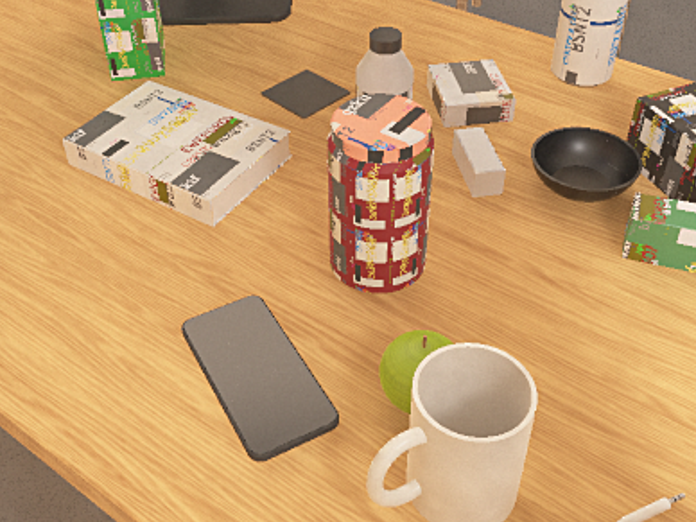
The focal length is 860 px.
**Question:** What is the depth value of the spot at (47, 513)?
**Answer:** The spot at (47, 513) sits 131.6cm from the camera.

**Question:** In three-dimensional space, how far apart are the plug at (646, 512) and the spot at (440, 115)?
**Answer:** The Euclidean distance from the plug at (646, 512) to the spot at (440, 115) measures 46.3cm.

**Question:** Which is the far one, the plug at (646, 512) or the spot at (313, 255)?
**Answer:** As for the plug at (646, 512) and the spot at (313, 255), the farther away is the spot at (313, 255).

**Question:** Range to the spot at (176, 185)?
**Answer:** From the lens, the spot at (176, 185) is about 76.5cm away.

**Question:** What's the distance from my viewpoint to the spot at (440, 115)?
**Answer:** The z-distance from the camera to the spot at (440, 115) is 89.3cm.

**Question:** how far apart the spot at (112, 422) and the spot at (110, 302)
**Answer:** Measured point to point, the spot at (112, 422) and the spot at (110, 302) are 12.1cm apart.

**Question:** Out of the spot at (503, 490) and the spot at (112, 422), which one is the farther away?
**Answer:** For the spot at (503, 490) versus the spot at (112, 422), the deeper object is the spot at (112, 422).

